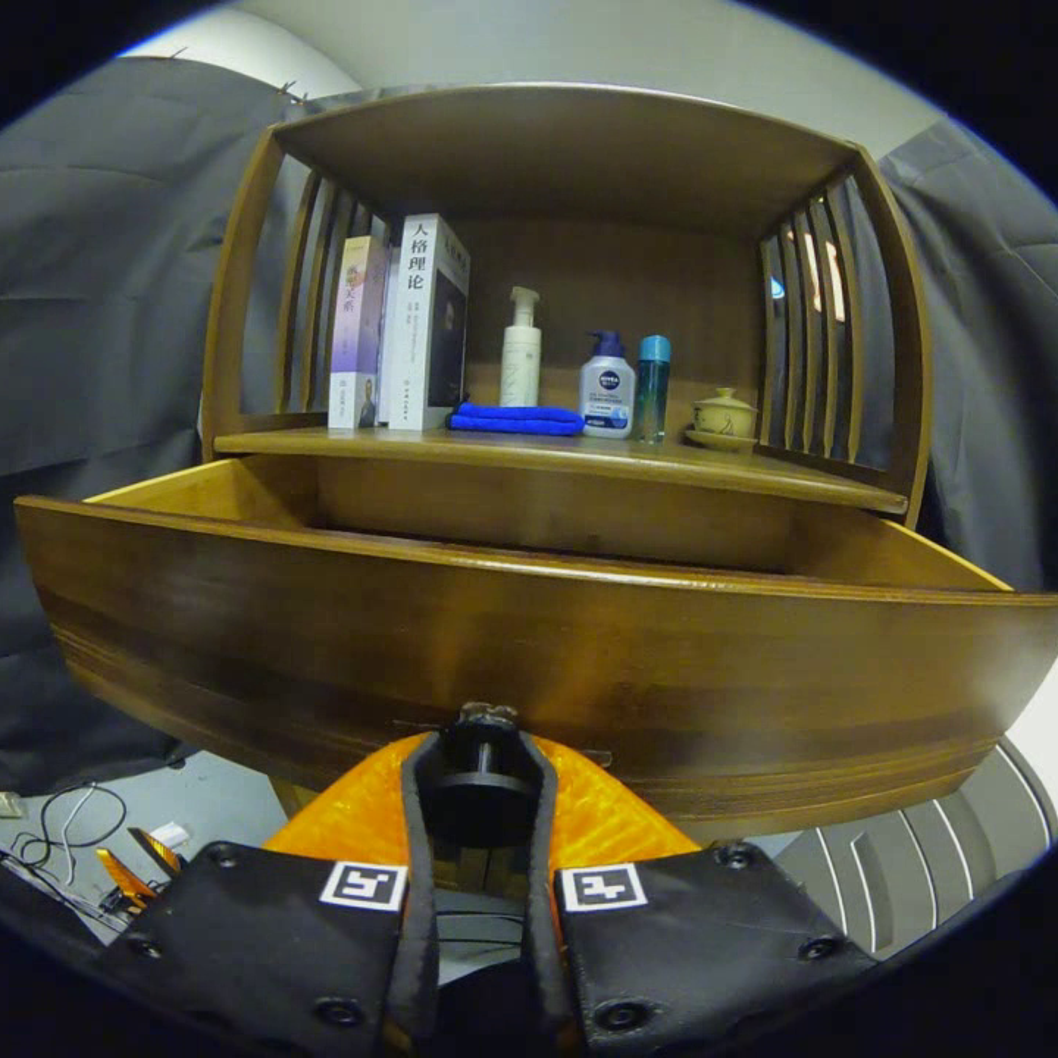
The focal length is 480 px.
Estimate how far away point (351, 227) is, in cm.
44.6
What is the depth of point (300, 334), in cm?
43.8
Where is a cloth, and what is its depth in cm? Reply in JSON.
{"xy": [516, 419], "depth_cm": 46.6}
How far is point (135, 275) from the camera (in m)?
0.599
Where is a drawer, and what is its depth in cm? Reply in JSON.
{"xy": [553, 661], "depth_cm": 13.6}
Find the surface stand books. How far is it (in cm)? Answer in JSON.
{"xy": [400, 325], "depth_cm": 41.3}
